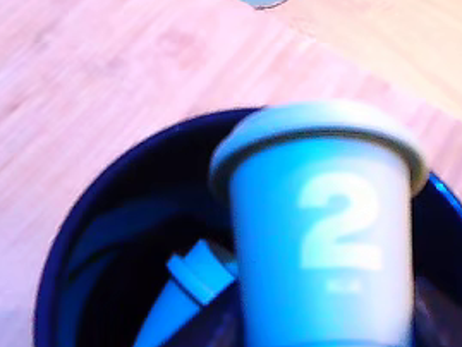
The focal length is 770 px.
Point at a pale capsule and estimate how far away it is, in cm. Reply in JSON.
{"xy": [323, 237], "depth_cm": 11.0}
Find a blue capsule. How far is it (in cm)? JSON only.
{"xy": [182, 298], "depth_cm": 16.6}
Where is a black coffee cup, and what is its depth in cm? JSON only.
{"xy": [90, 280], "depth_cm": 14.3}
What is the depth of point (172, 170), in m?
0.15
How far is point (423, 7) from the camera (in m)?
1.34
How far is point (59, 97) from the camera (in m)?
0.26
